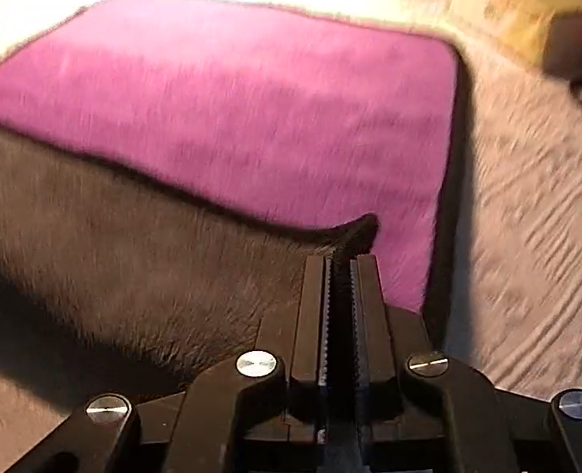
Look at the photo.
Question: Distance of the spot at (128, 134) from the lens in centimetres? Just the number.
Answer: 22.7

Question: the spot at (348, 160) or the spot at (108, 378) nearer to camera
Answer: spot at (108, 378)

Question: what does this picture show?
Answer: a black gripper is pinching the corner of a folded cloth that's bright pink-purple on one side and dark brown on the other, over a pale textured surface.

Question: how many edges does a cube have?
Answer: a cube has 12 edges.

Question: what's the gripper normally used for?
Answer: grabbing and holding things

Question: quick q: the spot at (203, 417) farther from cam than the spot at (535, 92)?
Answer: no

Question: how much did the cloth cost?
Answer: can't tell from the photo

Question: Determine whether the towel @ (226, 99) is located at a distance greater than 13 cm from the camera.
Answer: yes

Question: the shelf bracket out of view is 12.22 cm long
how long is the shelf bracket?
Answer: the shelf bracket is 12.22 cm long.

